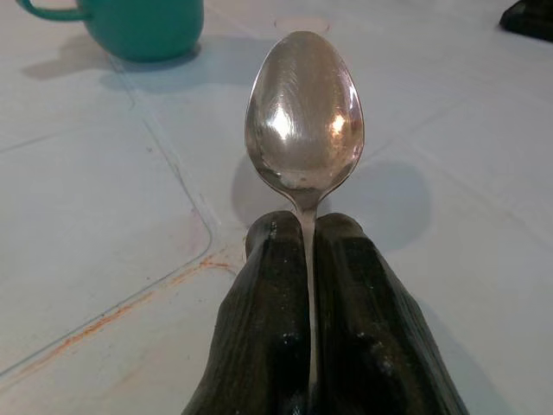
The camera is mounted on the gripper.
Say how far pixel (399, 202) is from the polished stainless-steel spoon at (305, 116). Use cm. Format: JSON
=> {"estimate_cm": 6.0}
